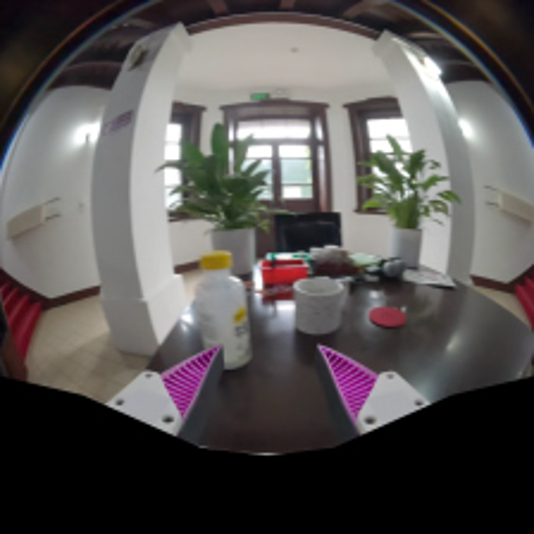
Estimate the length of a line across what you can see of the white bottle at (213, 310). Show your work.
Physical size ≈ 7.1 cm
Opposite edges: (194, 312), (247, 307)
Apparent size = √((247 − 194)² + (312 − 307)²) = 53 px
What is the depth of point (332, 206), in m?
3.38
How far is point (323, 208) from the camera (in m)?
3.52
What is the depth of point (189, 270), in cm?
356.1
